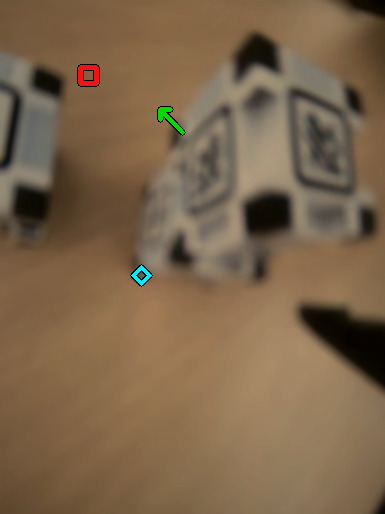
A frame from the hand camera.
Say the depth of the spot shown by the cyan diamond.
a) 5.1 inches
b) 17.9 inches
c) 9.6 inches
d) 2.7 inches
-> a
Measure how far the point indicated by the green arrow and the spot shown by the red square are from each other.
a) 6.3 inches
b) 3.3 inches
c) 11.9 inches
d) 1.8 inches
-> d
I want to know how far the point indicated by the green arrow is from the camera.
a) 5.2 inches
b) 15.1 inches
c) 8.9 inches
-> a
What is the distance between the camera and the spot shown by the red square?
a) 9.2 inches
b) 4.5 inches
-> b
